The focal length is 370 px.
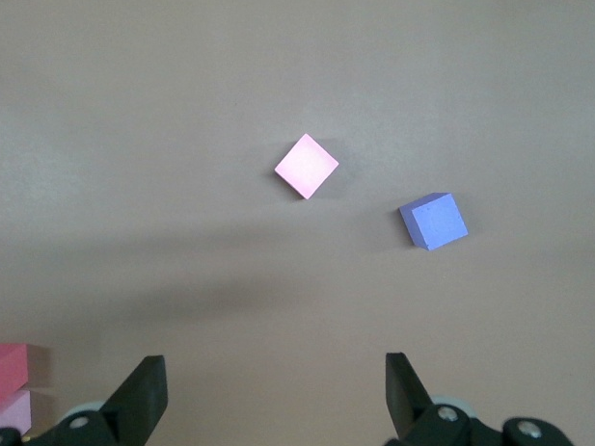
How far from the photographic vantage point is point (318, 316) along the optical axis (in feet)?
1.849

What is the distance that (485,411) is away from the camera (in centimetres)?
58.6

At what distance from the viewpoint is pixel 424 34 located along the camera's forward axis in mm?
530

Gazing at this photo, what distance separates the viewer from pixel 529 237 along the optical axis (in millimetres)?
560

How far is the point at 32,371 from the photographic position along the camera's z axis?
22.10 inches

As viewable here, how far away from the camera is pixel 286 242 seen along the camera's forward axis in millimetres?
551

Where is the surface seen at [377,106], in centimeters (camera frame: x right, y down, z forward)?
(11.6, -16.9, 53.8)

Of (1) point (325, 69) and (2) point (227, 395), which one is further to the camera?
(2) point (227, 395)

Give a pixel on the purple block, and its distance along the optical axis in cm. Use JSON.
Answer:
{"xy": [434, 221], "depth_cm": 49.2}

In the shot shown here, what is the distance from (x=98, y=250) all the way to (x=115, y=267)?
33 millimetres

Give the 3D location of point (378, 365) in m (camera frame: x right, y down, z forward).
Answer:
(0.125, 0.221, 0.574)

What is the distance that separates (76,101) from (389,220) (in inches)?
18.88

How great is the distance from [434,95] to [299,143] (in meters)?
0.221

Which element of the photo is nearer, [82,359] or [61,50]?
[61,50]

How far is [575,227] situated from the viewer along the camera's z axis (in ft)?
1.840

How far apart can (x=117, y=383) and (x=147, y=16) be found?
539 millimetres

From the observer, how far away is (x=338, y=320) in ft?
1.853

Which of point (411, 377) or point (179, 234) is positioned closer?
point (411, 377)
